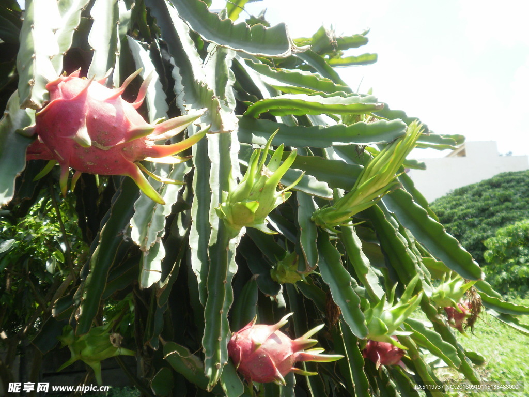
the ripe dragon fruit at pixel (104,133) depth from viewpoint: 49.0 cm.
